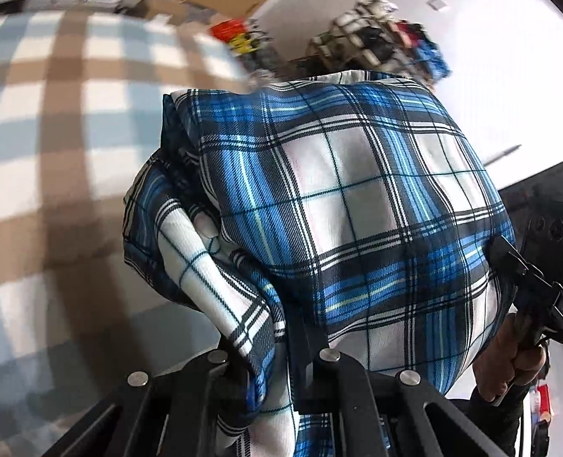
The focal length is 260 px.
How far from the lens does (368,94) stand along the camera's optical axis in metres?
0.14

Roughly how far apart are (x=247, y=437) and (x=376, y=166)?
144 millimetres

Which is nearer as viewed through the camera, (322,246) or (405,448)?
(405,448)

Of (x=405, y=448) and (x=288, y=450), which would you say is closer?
(x=405, y=448)

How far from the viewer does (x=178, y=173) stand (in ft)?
0.36

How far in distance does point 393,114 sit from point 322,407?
6.34 inches

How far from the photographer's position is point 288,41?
1434 millimetres

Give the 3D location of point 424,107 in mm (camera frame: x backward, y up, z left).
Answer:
(-158, 91, -106)

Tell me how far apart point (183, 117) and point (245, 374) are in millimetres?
109

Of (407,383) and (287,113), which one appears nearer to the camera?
(407,383)

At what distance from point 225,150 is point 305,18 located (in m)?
1.85

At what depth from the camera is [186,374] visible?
2.72 inches

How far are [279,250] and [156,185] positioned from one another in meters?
0.06

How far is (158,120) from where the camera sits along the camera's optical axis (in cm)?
29.6

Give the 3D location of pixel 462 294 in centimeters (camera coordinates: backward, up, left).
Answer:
(-11.8, -3.6, -10.2)

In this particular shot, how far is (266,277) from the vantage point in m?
0.11

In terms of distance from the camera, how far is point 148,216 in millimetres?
98

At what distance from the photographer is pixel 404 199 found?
124 mm

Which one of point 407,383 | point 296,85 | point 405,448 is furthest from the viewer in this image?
point 296,85

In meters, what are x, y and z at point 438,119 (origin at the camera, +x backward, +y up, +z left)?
(-0.157, 0.083, -0.117)

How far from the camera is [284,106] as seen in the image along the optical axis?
0.13m

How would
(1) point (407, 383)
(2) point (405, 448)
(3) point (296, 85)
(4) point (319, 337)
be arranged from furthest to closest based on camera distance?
1. (3) point (296, 85)
2. (4) point (319, 337)
3. (1) point (407, 383)
4. (2) point (405, 448)

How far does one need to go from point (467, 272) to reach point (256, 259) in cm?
11.9
